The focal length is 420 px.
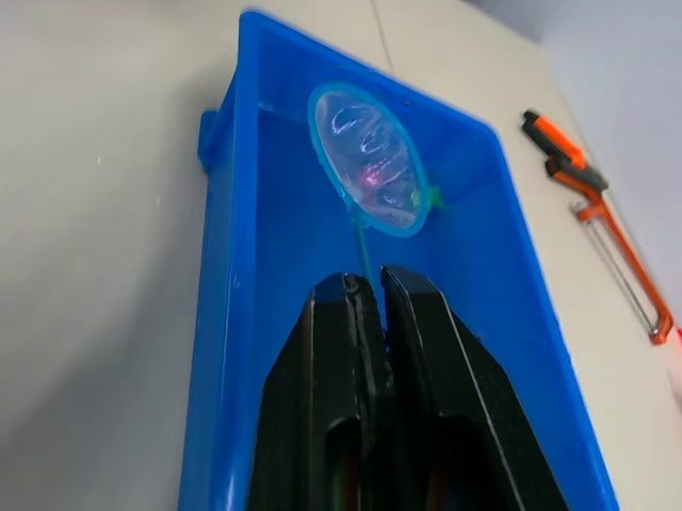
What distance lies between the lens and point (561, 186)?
1.841 feet

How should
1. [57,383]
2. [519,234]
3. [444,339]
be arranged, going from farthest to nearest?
[519,234] → [57,383] → [444,339]

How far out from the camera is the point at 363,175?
192 mm

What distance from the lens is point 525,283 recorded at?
259mm

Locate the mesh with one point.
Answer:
(368, 159)

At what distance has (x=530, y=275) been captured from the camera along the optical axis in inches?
10.18

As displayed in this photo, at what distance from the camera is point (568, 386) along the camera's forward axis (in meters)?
0.228

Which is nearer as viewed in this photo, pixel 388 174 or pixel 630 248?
pixel 388 174

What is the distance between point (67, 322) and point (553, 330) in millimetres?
256

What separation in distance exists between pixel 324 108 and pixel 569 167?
48.8cm

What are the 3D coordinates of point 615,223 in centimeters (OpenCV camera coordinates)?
(38.8, -4.1, 58.5)

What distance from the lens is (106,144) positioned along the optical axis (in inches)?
9.43

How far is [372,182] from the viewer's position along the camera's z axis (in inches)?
7.60

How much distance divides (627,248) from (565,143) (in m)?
0.170

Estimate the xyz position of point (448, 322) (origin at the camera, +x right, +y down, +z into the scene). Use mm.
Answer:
(18, 11, 69)

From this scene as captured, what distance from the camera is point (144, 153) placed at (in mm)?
247

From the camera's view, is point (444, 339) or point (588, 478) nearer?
point (444, 339)

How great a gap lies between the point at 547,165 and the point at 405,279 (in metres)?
0.563
